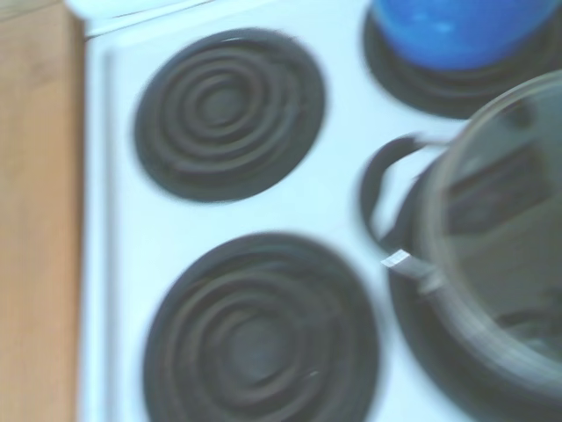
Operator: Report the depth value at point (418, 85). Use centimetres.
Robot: 46.9
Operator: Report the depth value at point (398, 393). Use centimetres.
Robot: 38.2
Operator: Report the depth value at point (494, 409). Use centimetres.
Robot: 35.1
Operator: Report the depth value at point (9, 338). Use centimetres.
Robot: 44.8
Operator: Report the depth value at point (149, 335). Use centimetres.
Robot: 42.5
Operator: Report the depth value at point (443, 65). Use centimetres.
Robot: 45.4
